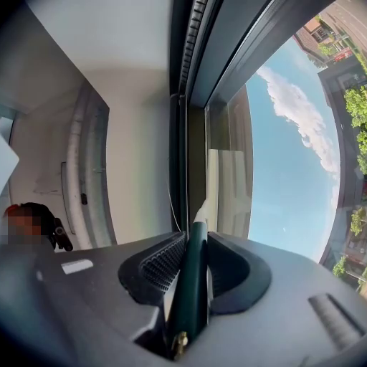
Prompt: For this image, determine the depth of the surface at column 131, row 94.
1. 60 centimetres
2. 29 centimetres
Response: 2

Prompt: Which of these two is further from the camera: the surface at column 174, row 125, the surface at column 155, row 178?
1. the surface at column 174, row 125
2. the surface at column 155, row 178
Response: 2

Prompt: Tell me the distance from the viewpoint to the surface at column 188, row 150.
1. 74 centimetres
2. 44 centimetres
3. 26 centimetres
4. 16 centimetres
Response: 3

Prompt: Guess how far the surface at column 118, row 200 is from the lens.
1. 84 centimetres
2. 18 centimetres
3. 8 centimetres
4. 38 centimetres
Response: 4

Prompt: Depth to the surface at column 155, row 166, please.
1. 38 centimetres
2. 21 centimetres
Response: 1

